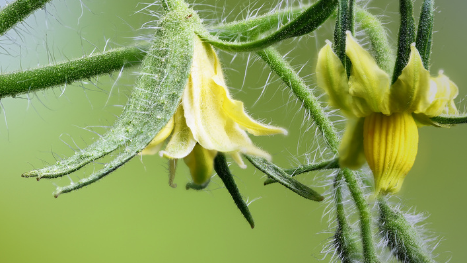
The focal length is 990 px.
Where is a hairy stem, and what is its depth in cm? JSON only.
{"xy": [55, 74], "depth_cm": 10.9}
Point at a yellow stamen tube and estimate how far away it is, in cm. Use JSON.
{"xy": [390, 149], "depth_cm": 9.8}
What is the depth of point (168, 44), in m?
0.096
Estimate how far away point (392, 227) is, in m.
0.110
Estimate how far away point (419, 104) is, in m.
0.095
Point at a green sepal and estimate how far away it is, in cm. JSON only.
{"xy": [139, 105], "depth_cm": 9.2}
